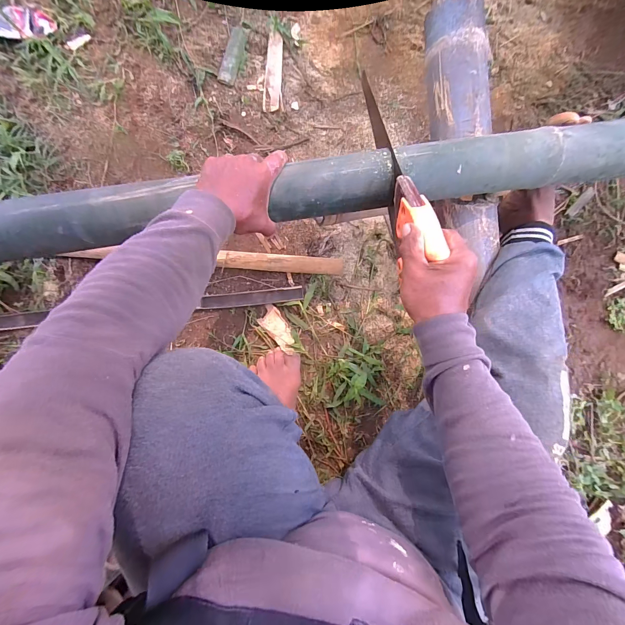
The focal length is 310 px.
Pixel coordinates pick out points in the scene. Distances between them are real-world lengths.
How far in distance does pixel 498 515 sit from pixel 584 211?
77.0cm

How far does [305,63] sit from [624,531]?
4.026 feet

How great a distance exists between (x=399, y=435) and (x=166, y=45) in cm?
90.0

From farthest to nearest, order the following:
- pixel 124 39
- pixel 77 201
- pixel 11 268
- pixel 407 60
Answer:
pixel 407 60
pixel 124 39
pixel 11 268
pixel 77 201

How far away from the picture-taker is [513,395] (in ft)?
1.257

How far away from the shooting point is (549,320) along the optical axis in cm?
44.2

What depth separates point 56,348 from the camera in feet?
0.665

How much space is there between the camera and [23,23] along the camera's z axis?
651 mm

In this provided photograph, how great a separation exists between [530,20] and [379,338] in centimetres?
92.0

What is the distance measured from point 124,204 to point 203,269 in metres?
0.193

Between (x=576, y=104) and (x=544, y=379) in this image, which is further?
(x=576, y=104)

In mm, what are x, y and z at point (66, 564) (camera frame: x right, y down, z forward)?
(-109, 111, 137)

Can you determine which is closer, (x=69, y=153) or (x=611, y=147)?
(x=611, y=147)

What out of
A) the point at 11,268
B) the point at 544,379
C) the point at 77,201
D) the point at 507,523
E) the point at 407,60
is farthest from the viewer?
the point at 407,60

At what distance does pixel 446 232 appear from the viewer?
0.340 m

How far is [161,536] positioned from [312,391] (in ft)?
1.368

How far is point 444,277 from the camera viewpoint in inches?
12.31

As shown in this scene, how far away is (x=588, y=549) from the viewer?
0.742 feet

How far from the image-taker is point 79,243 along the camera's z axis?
448mm

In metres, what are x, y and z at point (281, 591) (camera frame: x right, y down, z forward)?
(-0.018, 0.167, 0.186)

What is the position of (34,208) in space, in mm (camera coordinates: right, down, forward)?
(-382, -143, 427)

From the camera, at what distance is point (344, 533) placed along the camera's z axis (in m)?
0.295

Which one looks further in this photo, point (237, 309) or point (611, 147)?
point (237, 309)
